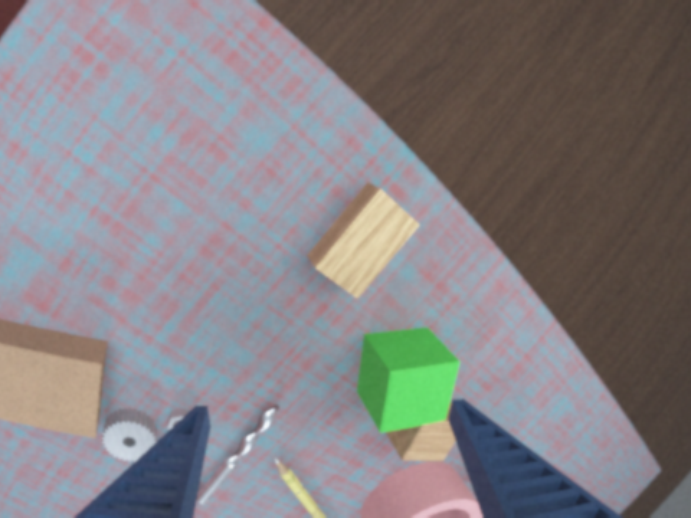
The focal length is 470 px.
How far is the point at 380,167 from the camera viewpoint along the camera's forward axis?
273 millimetres

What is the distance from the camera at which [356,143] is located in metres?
0.263

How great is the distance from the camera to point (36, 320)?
237 millimetres

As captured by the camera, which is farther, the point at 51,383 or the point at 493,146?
the point at 493,146

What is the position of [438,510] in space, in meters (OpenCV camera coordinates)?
(0.078, 0.202, 0.342)

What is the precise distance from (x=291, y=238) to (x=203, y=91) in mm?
96

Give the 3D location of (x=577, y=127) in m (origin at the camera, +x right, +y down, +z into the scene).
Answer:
(0.771, -0.428, 1.399)

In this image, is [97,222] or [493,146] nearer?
[97,222]

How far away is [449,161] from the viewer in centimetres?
129.1

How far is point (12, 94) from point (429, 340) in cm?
29.0

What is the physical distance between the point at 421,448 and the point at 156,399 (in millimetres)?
185

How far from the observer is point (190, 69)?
0.220m

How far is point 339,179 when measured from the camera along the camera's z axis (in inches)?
10.53

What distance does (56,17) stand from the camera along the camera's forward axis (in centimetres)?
18.6

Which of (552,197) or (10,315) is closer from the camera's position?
(10,315)

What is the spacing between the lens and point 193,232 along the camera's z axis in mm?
251

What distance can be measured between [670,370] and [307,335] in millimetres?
2736

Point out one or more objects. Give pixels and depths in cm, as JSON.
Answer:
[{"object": "gear", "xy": [128, 433], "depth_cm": 26.7}, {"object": "block", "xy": [362, 239], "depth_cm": 26.4}, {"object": "pencil", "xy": [298, 489], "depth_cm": 33.8}, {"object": "box", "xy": [39, 376], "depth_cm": 22.2}, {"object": "cube", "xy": [406, 377], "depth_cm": 27.4}]
